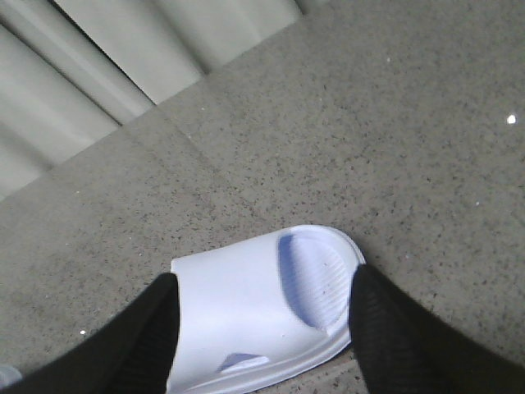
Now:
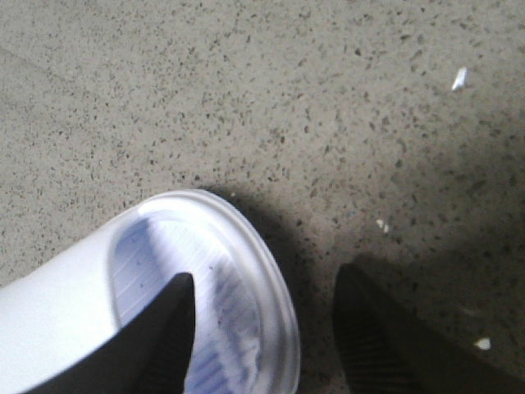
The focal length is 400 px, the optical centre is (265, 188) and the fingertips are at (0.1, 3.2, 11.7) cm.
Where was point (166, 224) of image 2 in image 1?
[302, 241]
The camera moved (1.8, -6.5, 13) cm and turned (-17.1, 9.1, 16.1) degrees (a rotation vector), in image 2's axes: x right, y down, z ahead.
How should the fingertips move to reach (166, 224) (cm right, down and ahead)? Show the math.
Same point in image 1: (302, 241)
Lens distortion: small
With the camera's turn undone = (302, 241) rotated by (17.1, -9.1, -16.1) degrees = (235, 119)
Shift in y = 119 - 224 = -105 px
Pixels from centre = 119 - 188 = -69 px
Depth = (focal length × move down - pixels from centre × move ahead) / shift = (400 × (-6.5) - (-69) × 13) / (-105) = (-2600 - (-897)) / (-105) = -1703 / (-105) = 16.2 cm
Right of the camera = (x - centre x) × depth / focal length = (166 - 265) × 16.2 / 400 = -4.0 cm
Down from the camera = (y - centre y) × depth / focal length = (224 - 188) × 16.2 / 400 = 1.5 cm
Offset = (right, down, depth) - fingertips = (-4.0, 1.5, 16.2) - (0.1, 3.2, 11.7) = (-4.1, -1.7, 4.5) cm
Would the fingertips close on that exact spot? no
